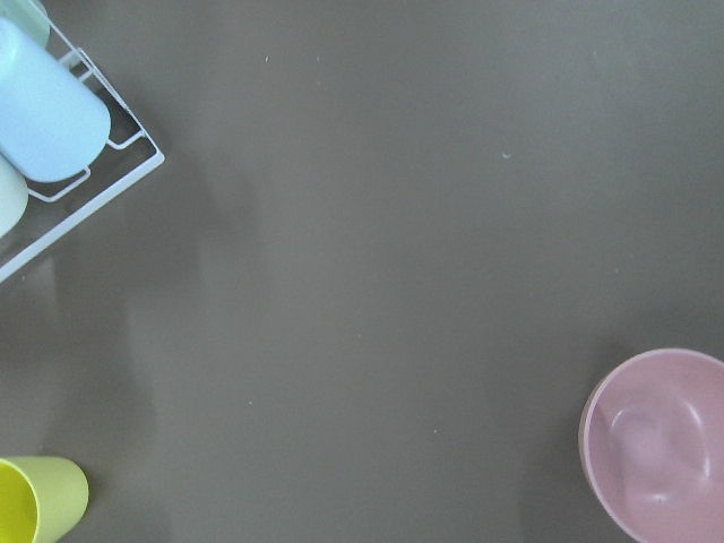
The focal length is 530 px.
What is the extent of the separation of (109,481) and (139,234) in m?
0.200

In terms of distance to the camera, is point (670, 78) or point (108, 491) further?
point (670, 78)

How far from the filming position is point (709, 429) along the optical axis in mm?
401

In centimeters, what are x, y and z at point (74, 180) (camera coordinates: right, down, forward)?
(-25.1, -8.2, 45.8)

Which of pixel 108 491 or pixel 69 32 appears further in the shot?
pixel 69 32

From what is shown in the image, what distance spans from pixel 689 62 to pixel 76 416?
0.612m

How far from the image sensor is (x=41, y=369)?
42.7 centimetres

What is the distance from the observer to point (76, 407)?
1.381ft

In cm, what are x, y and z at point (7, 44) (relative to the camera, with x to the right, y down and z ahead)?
(-20.8, -13.5, 30.5)

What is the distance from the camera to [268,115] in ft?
1.544

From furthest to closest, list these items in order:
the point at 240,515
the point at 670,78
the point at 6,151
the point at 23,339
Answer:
the point at 670,78
the point at 23,339
the point at 240,515
the point at 6,151

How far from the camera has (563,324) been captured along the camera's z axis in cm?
43.1

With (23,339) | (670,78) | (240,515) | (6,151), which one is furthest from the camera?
(670,78)

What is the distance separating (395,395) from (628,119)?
1.044ft

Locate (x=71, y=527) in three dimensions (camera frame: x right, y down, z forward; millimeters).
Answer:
(-217, 189, 390)

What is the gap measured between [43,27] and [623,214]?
0.477 m

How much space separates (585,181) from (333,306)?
243 millimetres

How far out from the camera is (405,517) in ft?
1.319

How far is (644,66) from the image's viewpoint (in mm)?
477

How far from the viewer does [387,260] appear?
1.454ft

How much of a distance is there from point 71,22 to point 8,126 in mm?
223

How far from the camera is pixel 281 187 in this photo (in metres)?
0.457

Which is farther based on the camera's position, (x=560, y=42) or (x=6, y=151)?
(x=560, y=42)
